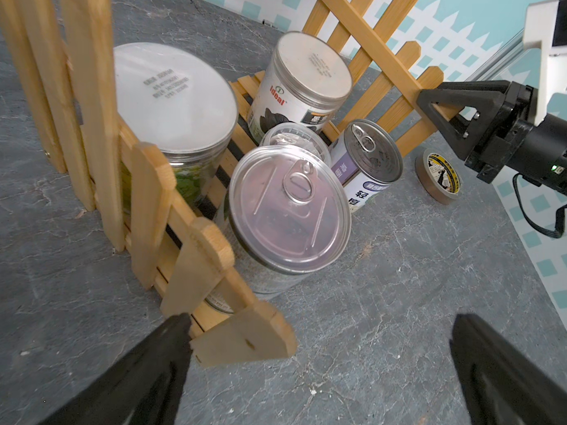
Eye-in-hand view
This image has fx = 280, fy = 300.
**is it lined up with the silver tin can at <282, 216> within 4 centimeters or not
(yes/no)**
Yes.

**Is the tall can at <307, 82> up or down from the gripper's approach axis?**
In gripper coordinates, pointing straight at the tall can at <307, 82> requires the gripper to move up.

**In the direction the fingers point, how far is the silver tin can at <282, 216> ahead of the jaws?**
Along where the gripper points, the separation between its tips and the silver tin can at <282, 216> is 6.4 centimeters.

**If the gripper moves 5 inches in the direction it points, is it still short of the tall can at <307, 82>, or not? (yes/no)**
Yes.

